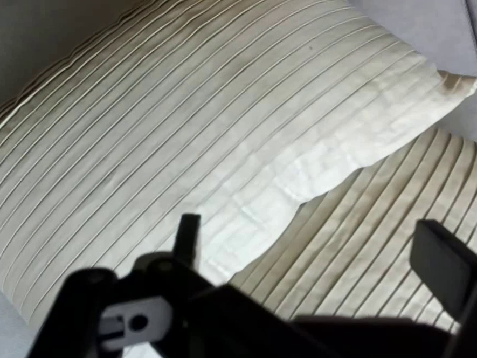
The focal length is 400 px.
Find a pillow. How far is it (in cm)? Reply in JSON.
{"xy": [215, 109], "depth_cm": 30.2}
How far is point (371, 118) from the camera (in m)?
0.317
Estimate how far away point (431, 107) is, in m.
0.336
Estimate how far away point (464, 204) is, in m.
0.367
